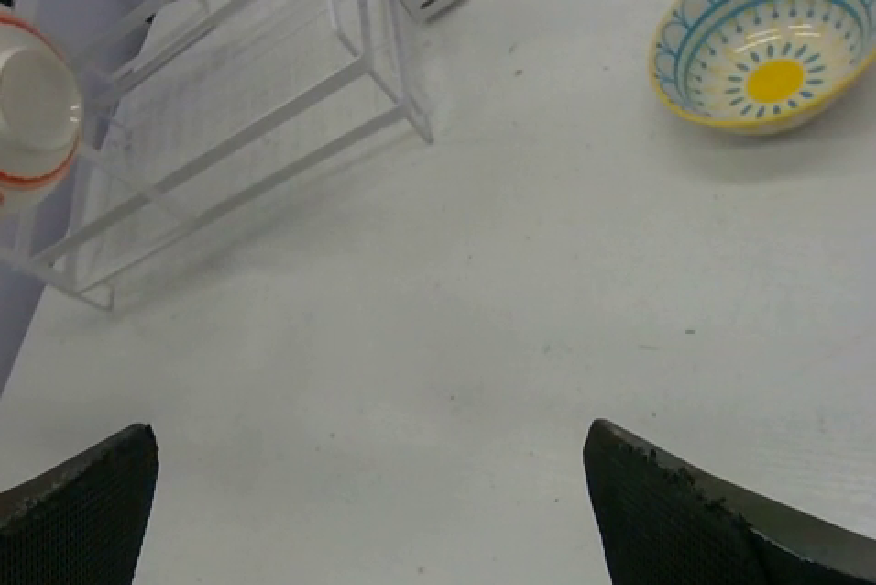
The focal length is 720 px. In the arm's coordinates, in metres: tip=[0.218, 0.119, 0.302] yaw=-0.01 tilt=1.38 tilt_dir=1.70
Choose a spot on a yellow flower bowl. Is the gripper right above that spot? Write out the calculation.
Yellow flower bowl: pixel (763, 43)
Spot straight below the gripper: (692, 581)
Offset right in the picture ≈ 0.100 m
Offset up in the picture ≈ 0.302 m
Picture right, in the arm's axes = (cos(yaw), sin(yaw)) = (cos(-0.01), sin(-0.01)) = (1.000, -0.010)
Picture up, in the arm's axes = (-sin(yaw), cos(yaw)) = (0.010, 1.000)
Move = offset right × picture right + offset up × picture up = 0.100 × (1.000, -0.010) + 0.302 × (0.010, 1.000) = (0.103, 0.301) m
Goal = tip + move = (0.218, 0.119) + (0.103, 0.301) = (0.321, 0.420) m
Distance to move = √(0.103² + 0.301²) = 0.318 m
Lined up (within 0.02 m)? 0.318 ≥ 0.02, so no
